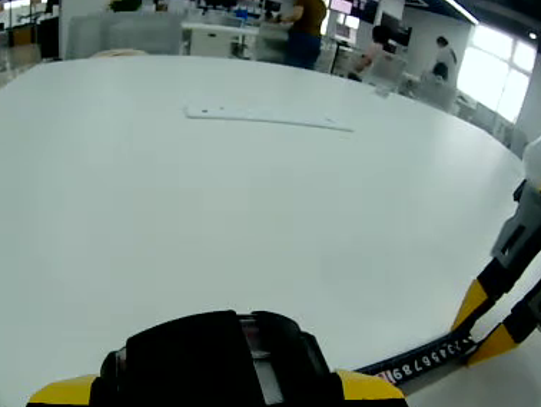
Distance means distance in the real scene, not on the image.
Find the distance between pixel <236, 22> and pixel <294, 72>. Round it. Around 4.38m.
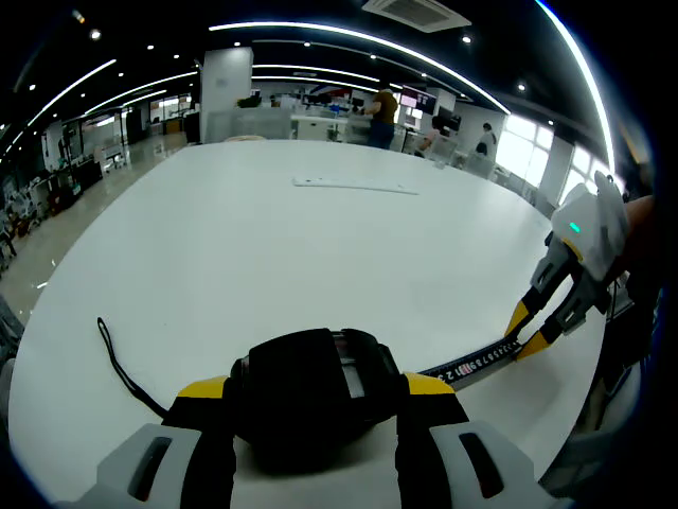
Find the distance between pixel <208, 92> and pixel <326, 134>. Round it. Around 3.47m.
